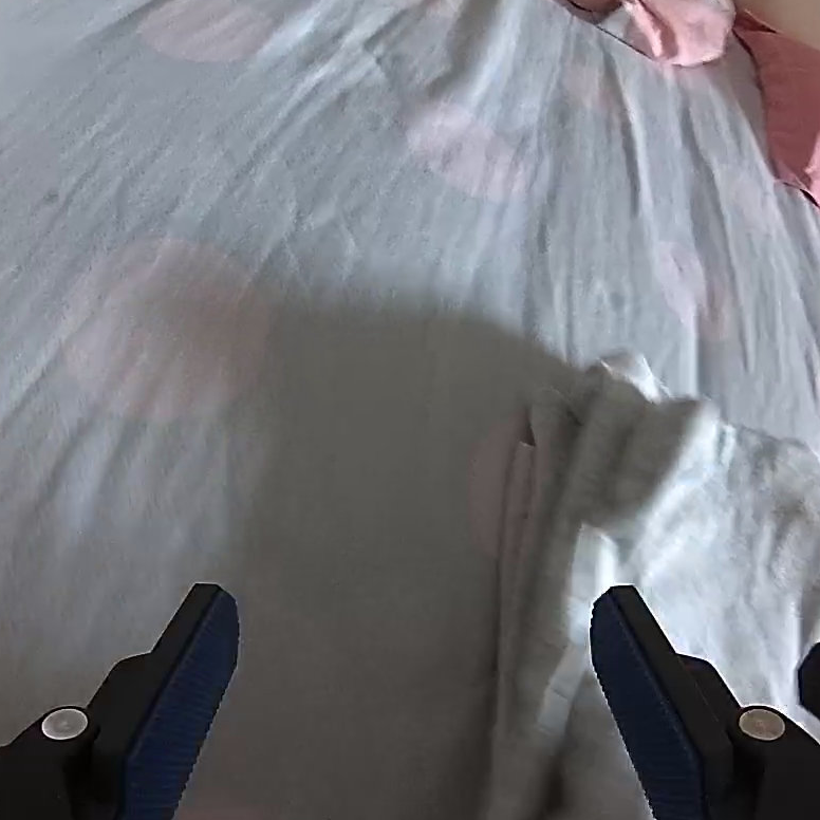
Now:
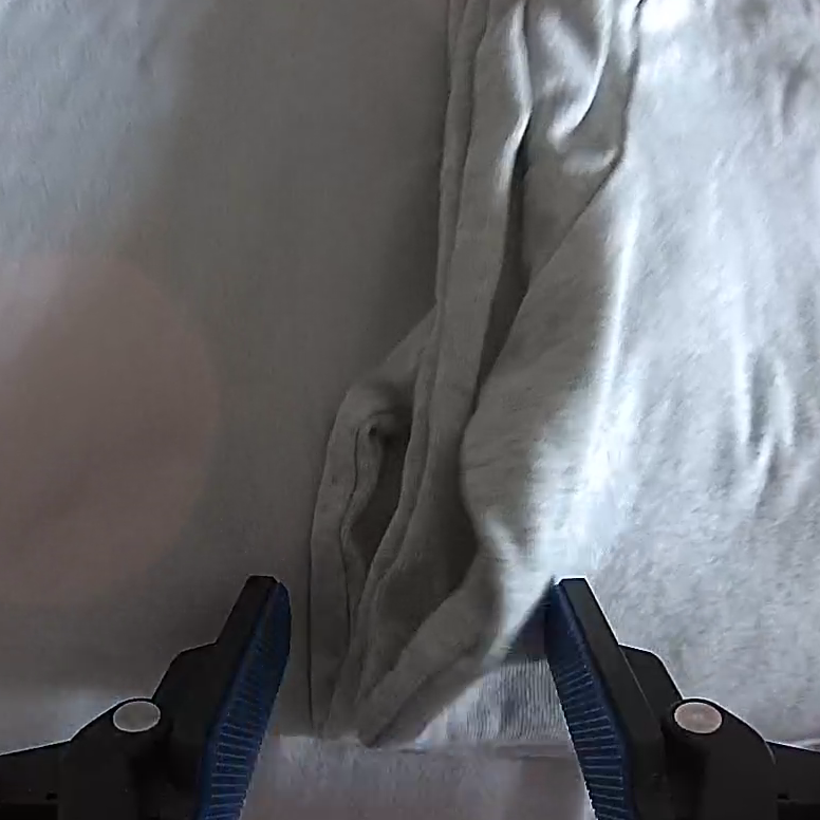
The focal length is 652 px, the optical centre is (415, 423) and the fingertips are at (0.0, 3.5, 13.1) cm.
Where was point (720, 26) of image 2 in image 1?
[730, 480]
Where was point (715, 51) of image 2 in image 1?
[721, 510]
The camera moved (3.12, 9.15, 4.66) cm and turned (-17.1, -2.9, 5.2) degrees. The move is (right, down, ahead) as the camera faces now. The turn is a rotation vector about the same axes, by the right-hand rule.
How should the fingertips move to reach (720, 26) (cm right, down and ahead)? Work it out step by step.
In image 1: (730, 480)
Lens distortion: too large to triangulate
Estimated depth ≈ 18.3 cm
Right of the camera ≈ 10.9 cm
Down from the camera ≈ -14.2 cm
Offset = (right, down, depth) - fingertips = (10.9, -14.2, 18.3) - (0.0, 3.5, 13.1) = (10.9, -17.7, 5.2) cm
Is that point where the fingertips would close? no
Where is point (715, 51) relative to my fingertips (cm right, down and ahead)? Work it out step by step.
In image 1: (721, 510)
Lens distortion: too large to triangulate
Estimated depth ≈ 17.9 cm
Right of the camera ≈ 10.3 cm
Down from the camera ≈ -12.7 cm
Offset = (right, down, depth) - fingertips = (10.3, -12.7, 17.9) - (0.0, 3.5, 13.1) = (10.3, -16.2, 4.8) cm
Is that point where the fingertips would close? no
